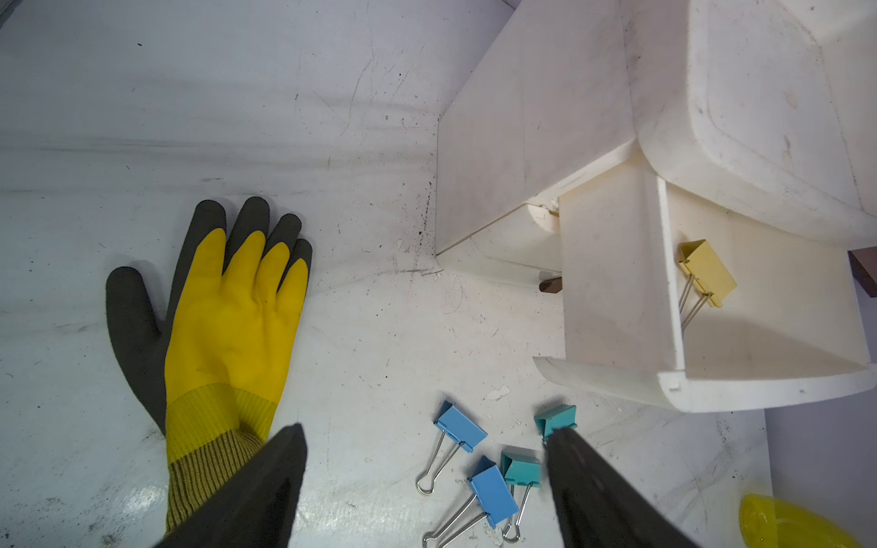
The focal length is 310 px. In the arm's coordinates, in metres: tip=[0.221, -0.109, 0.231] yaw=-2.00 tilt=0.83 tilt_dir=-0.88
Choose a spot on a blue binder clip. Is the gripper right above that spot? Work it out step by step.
Blue binder clip: at (455, 425)
Spot straight below the gripper: (333, 387)
Gap right in the image ≈ 0.120 m
Gap up in the image ≈ -0.039 m
Image right, in the arm's axes = (cos(yaw), sin(yaw)) = (cos(-2.00), sin(-2.00)) = (-0.416, -0.909)
Image up, in the arm's axes = (-sin(yaw), cos(yaw)) = (0.909, -0.416)
Move = gap right * image right + gap up * image up = 0.120 * (-0.416, -0.909) + (-0.039) * (0.909, -0.416) = (-0.085, -0.093) m
Goal = tip + move = (0.221, -0.109) + (-0.085, -0.093) = (0.136, -0.202) m
Length of the move = sqrt((-0.085)^2 + (-0.093)^2) = 0.126 m
Lined up (within 0.02 m)? 0.126 >= 0.02, so no
